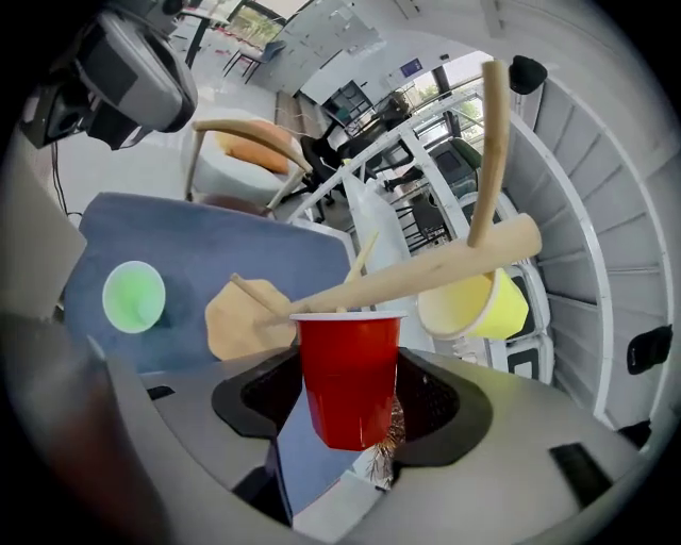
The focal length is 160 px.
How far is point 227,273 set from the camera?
0.237m

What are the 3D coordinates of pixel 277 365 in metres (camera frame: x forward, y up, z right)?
(0.063, -0.043, -0.032)

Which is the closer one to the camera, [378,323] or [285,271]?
[378,323]

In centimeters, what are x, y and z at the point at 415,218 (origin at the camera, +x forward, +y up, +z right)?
(182.5, 63.4, 81.3)

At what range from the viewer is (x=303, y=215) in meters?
1.257

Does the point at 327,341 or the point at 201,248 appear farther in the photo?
the point at 201,248

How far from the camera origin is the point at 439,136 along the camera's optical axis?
3.718m

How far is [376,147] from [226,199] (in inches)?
27.38

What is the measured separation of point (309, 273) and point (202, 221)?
246mm

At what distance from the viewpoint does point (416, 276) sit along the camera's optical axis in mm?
82

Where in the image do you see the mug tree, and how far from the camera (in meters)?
[426, 270], 0.078 meters

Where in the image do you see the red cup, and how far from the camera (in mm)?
(348,358), 70 mm

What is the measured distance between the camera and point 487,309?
0.068 m

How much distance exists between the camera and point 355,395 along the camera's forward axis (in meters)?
0.068

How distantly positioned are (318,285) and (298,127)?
2343 millimetres

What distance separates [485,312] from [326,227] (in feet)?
4.176

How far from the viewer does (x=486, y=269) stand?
0.064m

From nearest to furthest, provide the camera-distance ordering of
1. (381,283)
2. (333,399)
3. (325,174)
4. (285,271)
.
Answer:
(333,399)
(381,283)
(285,271)
(325,174)

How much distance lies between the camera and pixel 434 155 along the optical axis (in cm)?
64.0
